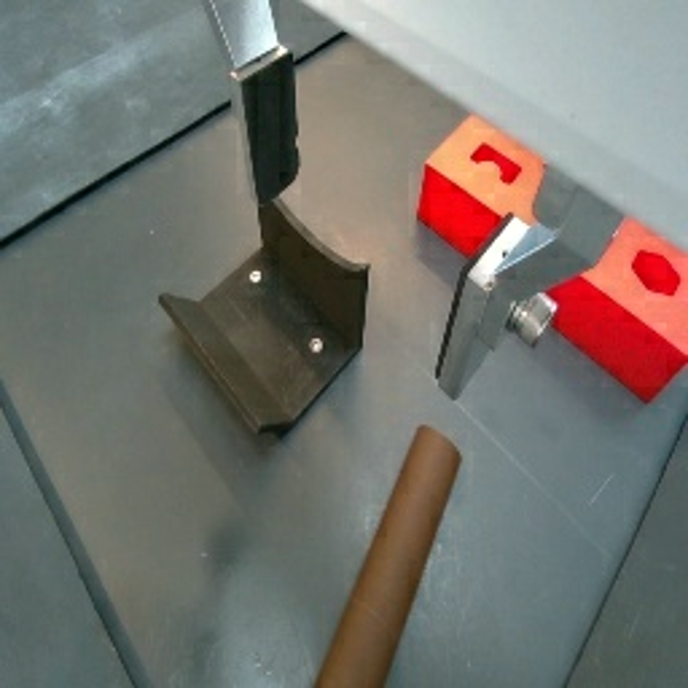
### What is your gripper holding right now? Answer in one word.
Nothing

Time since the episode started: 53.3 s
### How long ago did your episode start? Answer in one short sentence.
The episode started 53.3 s ago.

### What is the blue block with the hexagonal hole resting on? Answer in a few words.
It's red, on a grey surface.

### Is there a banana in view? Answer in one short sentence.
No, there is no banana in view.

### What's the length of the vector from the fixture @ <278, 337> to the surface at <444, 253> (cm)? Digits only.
16.9

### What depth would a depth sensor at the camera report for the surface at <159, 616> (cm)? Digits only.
25.8

